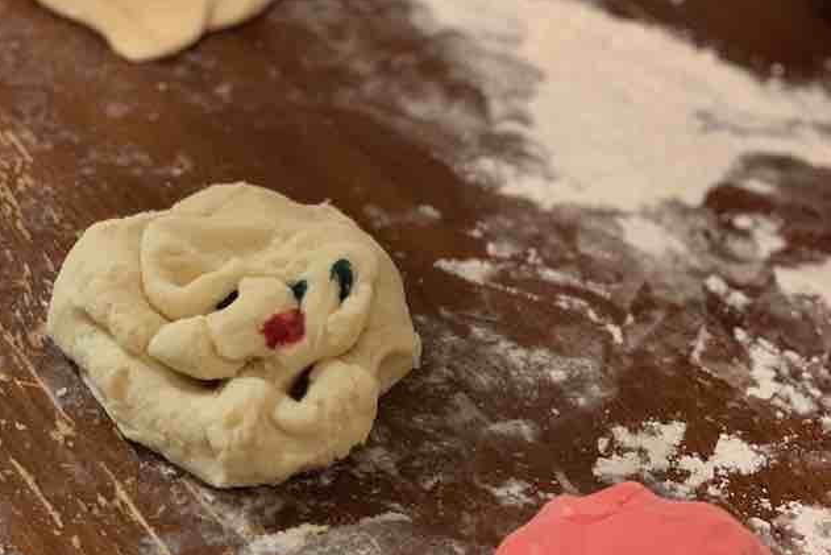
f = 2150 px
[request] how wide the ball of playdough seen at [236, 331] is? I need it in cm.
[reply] 8.8 cm.
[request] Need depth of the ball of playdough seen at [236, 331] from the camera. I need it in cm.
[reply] 49.9 cm.
